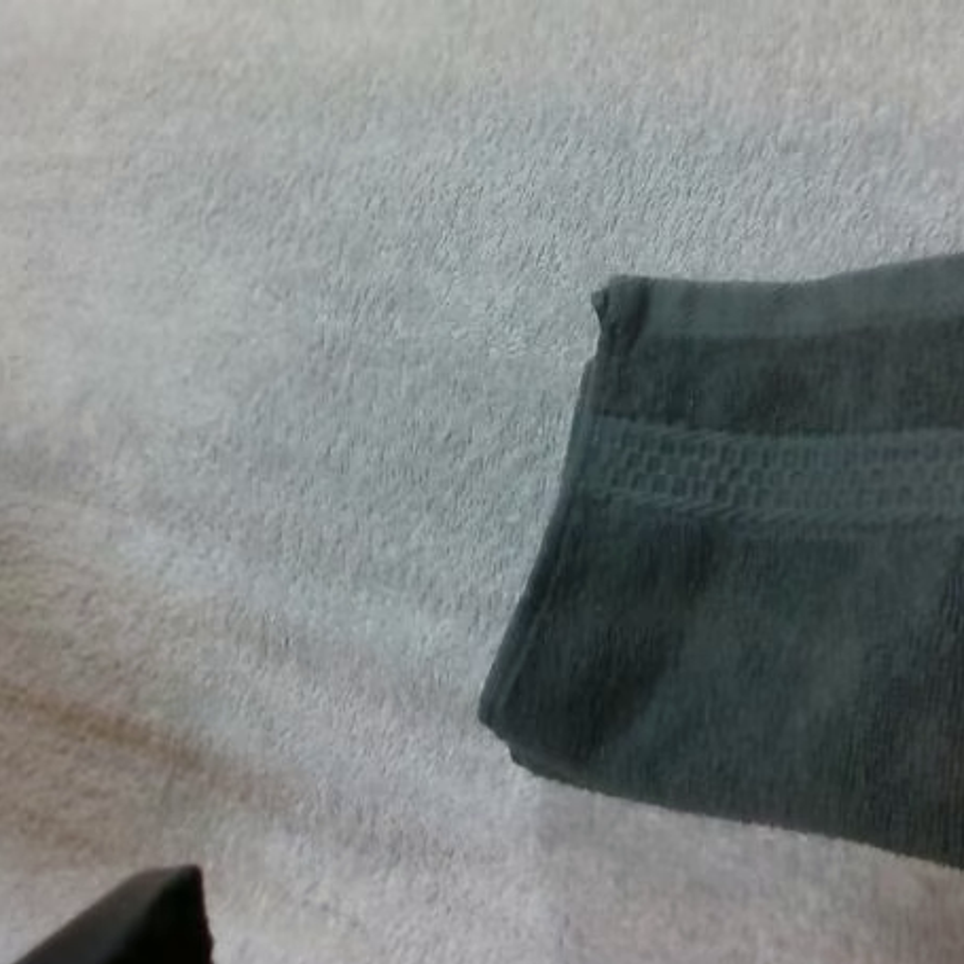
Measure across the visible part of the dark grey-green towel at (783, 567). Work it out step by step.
Physical span ≈ 16.1 cm
Opposite edges: (755, 819), (816, 283)
Span in pixels = √((816 - 755)² + (819 - 283)²) = 539 px
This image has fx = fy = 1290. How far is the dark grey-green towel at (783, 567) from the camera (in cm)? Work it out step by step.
Depth = focal length × physical span / span in pixels = 1290 × 16.1 / 539 = 38.5 cm
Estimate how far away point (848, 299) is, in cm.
38.5
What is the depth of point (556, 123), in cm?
45.8
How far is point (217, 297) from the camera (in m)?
0.509
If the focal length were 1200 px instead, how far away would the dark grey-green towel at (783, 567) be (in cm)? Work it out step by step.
Depth = focal length × physical span / span in pixels = 1200 × 16.1 / 539 = 35.8 cm
